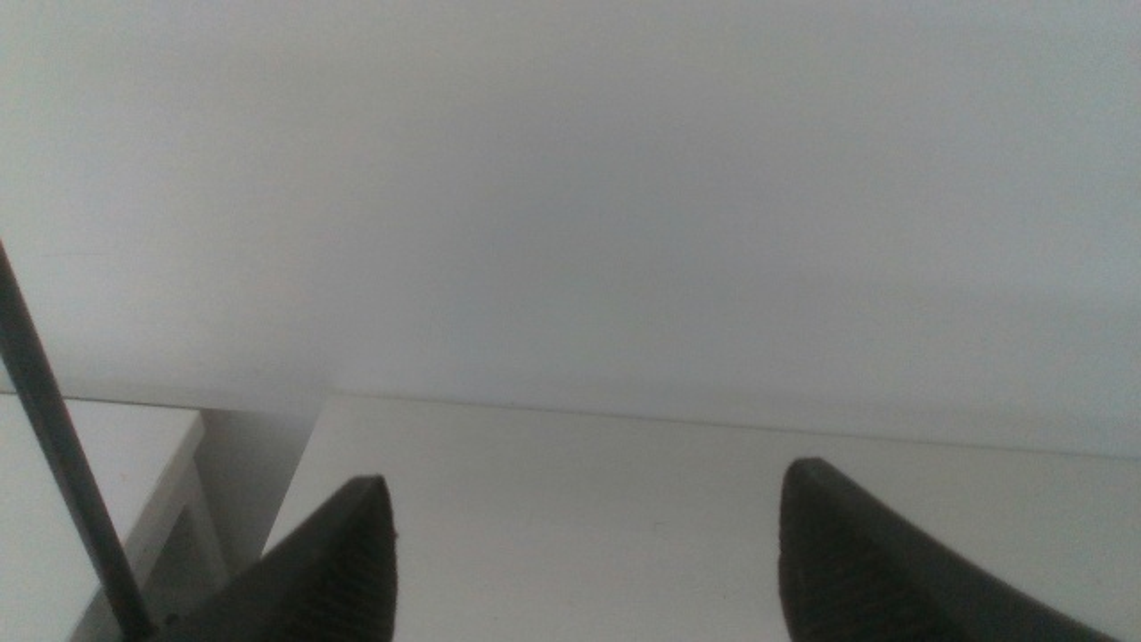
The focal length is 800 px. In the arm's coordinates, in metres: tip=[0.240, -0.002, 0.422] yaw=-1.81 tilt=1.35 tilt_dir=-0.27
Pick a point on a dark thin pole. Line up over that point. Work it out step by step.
Dark thin pole: pixel (25, 359)
Going straight down, the gripper lands: below the picture
Error right in the picture ≈ -0.267 m
Error up in the picture ≈ 0.255 m
Picture right, in the arm's axes = (cos(yaw), sin(yaw)) = (cos(-1.81), sin(-1.81)) = (-0.237, -0.972)
Picture up, in the arm's axes = (-sin(yaw), cos(yaw)) = (0.972, -0.237)
Move = error right × picture right + error up × picture up = -0.267 × (-0.237, -0.972) + 0.255 × (0.972, -0.237) = (0.311, 0.199) m
New position = tip + move = (0.240, -0.002) + (0.311, 0.199) = (0.551, 0.197) m
Length of the move = √(0.311² + 0.199²) = 0.369 m
Already lined up (within 0.02 m)? 0.369 ≥ 0.02, so no
